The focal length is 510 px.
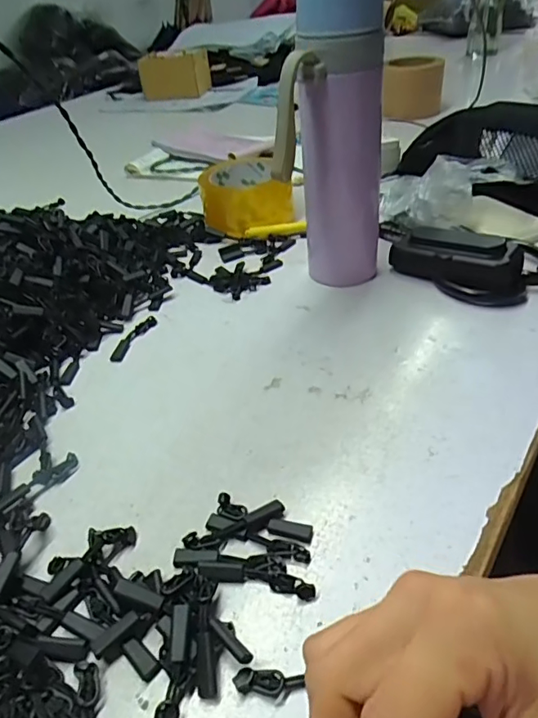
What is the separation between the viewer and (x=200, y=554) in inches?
10.59

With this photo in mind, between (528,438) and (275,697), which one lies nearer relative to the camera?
(275,697)

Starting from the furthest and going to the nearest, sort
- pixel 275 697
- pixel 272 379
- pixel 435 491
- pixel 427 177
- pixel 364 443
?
pixel 427 177
pixel 272 379
pixel 364 443
pixel 435 491
pixel 275 697

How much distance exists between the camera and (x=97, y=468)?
326 mm

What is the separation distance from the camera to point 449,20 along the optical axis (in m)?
1.390

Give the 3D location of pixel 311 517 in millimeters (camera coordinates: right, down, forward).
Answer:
(23, 87, 283)

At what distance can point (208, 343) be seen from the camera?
0.416 meters

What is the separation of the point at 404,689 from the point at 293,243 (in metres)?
0.450

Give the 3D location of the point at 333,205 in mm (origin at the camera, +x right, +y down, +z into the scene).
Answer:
(56, -134, 449)

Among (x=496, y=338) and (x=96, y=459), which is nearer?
(x=96, y=459)

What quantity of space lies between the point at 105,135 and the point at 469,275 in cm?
93.2

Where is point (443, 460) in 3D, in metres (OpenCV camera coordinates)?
(0.104, 0.061, 0.307)

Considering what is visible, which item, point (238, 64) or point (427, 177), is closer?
point (427, 177)

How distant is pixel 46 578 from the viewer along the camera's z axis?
0.267 metres

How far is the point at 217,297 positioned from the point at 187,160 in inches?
15.11

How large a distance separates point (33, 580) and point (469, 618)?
0.221 m

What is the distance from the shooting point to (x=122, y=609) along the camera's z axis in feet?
0.805

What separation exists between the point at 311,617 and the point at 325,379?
16.9cm

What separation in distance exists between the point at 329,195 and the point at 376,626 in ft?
1.180

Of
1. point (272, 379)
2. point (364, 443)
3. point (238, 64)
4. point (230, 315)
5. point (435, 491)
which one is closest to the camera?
point (435, 491)

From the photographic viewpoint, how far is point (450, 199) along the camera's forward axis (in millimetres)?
495

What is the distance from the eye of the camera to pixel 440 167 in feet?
1.615

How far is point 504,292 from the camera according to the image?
16.28 inches
